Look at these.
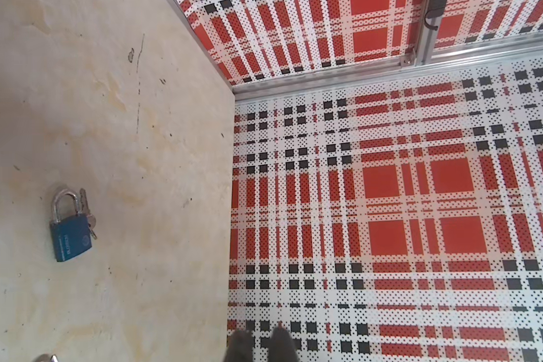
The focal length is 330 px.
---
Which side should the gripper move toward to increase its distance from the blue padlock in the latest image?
right
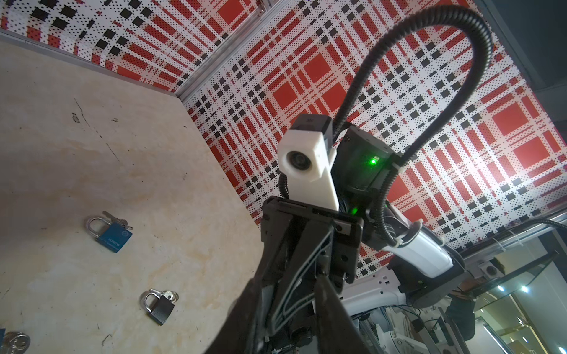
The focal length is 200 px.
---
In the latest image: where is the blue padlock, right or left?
left
